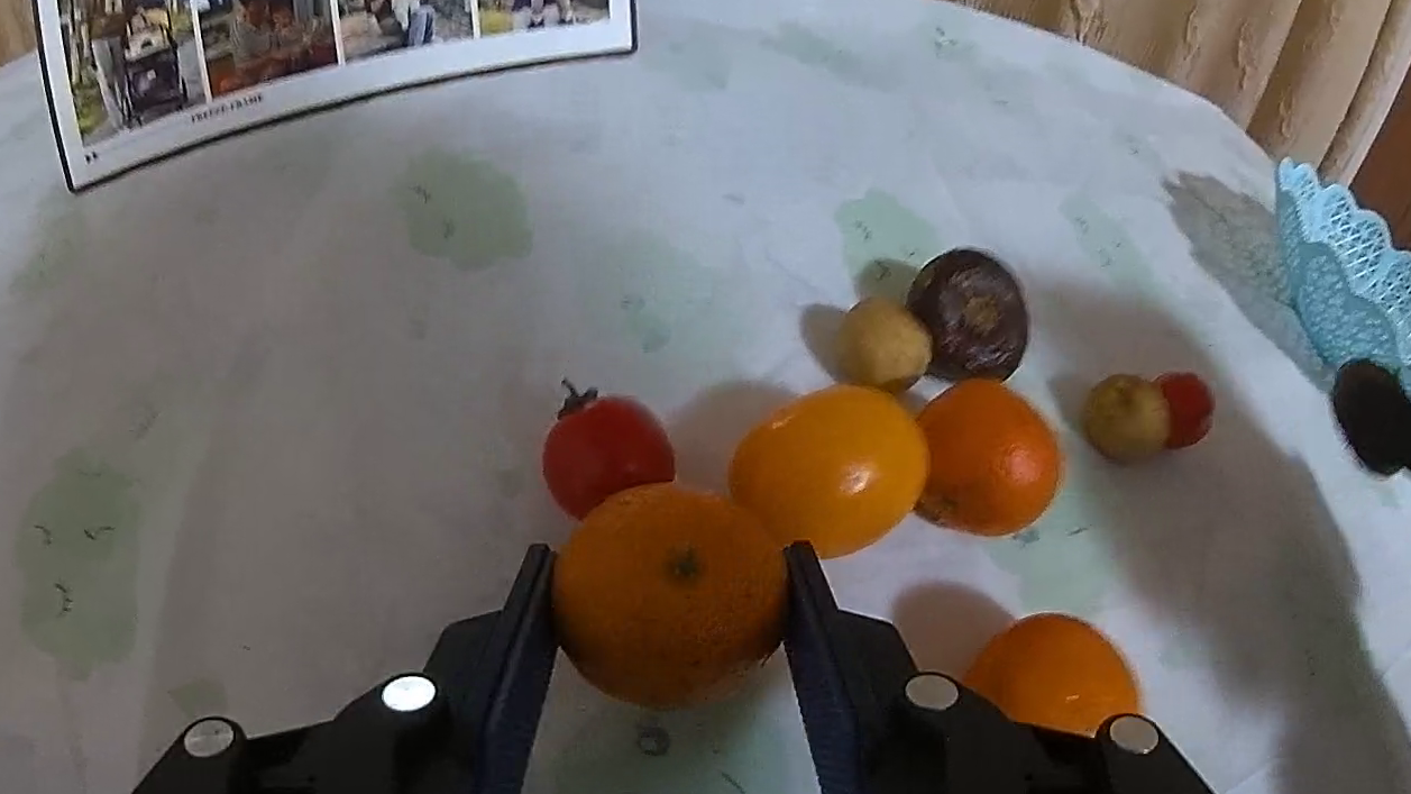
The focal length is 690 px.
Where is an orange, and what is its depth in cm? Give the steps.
Position in the image: (667, 584)
Opposite edges: (552, 596), (785, 596)
Apparent size = 785 - 552 = 233 px
Real size ≈ 3.6 cm
Distance from the camera = focal length * real size / apparent size = 690 * 3.6 / 233 = 10.7 cm
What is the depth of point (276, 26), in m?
0.24
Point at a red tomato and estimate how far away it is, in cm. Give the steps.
Position in the image: (605, 447)
Opposite edges: (542, 462), (655, 416)
Apparent size = sqrt((655 - 542)^2 + (462 - 416)^2) = 122 px
Real size ≈ 2.6 cm
Distance from the camera = focal length * real size / apparent size = 690 * 2.6 / 122 = 14.7 cm
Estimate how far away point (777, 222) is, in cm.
24.2
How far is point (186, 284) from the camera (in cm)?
19.4
